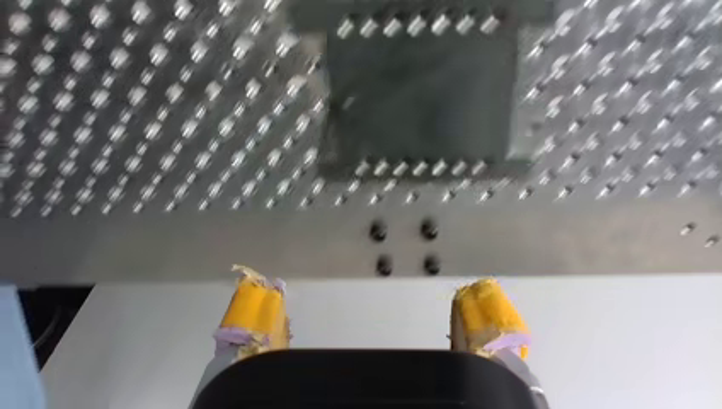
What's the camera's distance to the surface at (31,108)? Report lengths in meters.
The surface at (31,108) sits about 0.262 m away.
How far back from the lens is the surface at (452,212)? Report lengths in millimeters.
285 mm, roughly.
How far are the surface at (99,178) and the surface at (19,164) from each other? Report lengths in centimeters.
Just about 4.5 cm.
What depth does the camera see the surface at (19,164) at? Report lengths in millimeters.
It's roughly 288 mm from the lens.
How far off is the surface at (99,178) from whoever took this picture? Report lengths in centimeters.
The depth is 29.0 cm.
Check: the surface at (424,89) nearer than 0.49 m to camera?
yes
